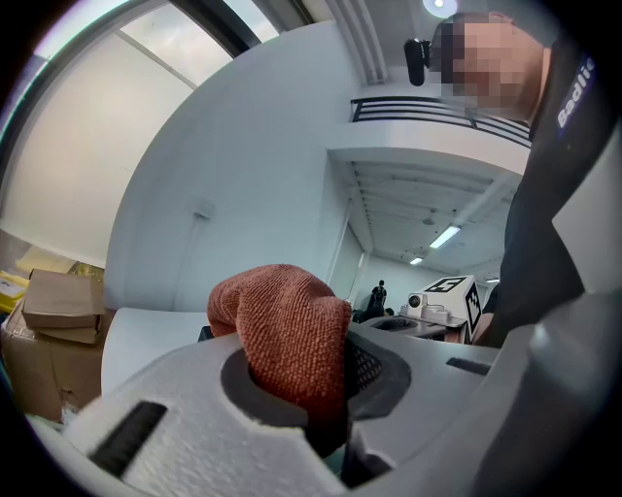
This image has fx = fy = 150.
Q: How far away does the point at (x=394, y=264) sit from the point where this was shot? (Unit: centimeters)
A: I'd estimate 476.0 centimeters.
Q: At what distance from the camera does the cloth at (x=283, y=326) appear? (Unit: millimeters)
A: Estimated at 69 millimeters.
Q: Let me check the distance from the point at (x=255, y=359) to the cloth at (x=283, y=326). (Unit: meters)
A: Around 0.024 meters, point to point.
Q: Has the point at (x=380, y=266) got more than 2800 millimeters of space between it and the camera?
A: Yes.
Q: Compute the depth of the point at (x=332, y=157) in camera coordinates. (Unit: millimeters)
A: Roughly 1467 millimeters from the viewpoint.
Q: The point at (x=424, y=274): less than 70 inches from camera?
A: No.
